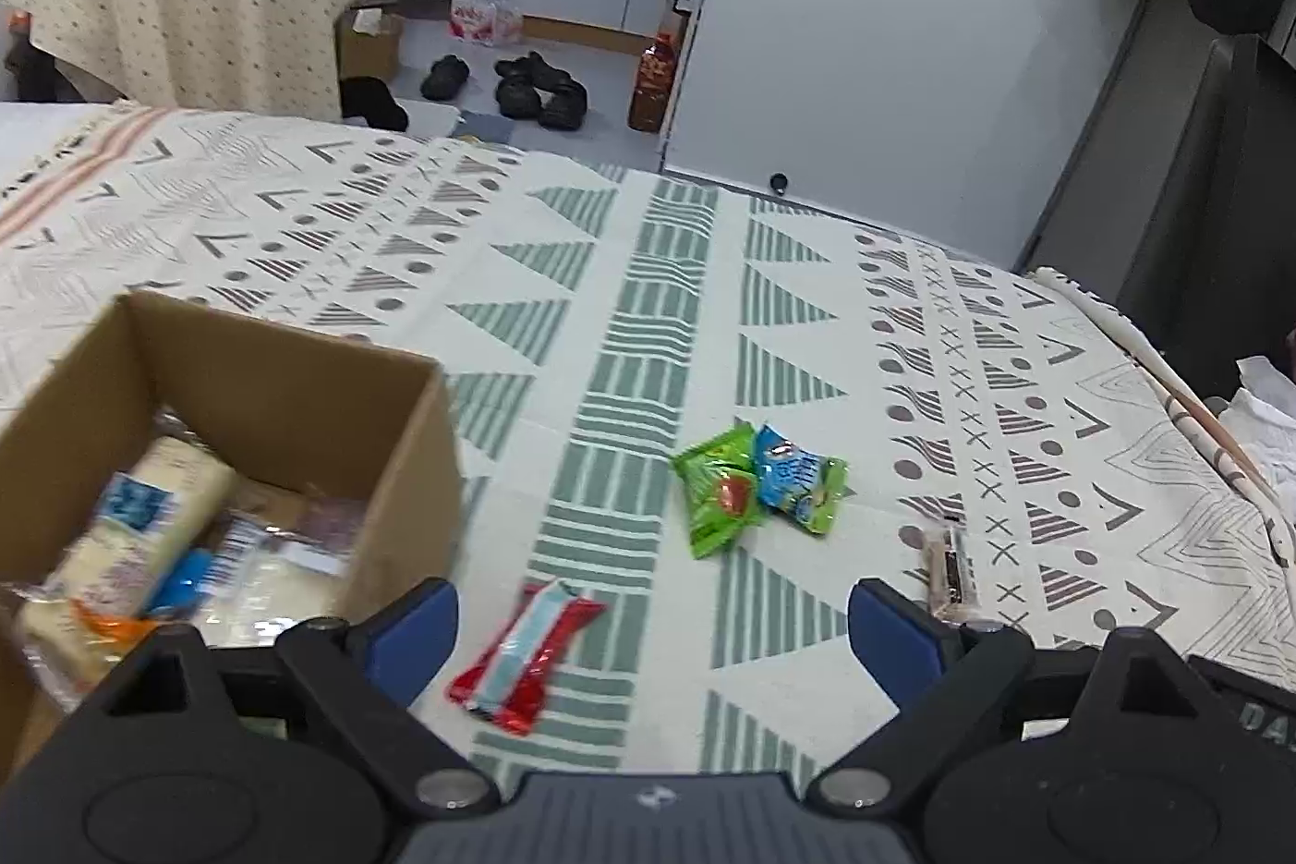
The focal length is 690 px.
how wide would u say the blue snack packet at (801, 483) is
3.3 cm

Say the depth of the blue snack packet at (801, 483).
32.2 cm

What is the distance between the red snack packet at (503, 687) and the patterned bedspread at (606, 316), measured point to point?
25.4 cm

How far is the blue snack packet at (801, 483) to the cardboard box at (298, 408)?
22.5 cm

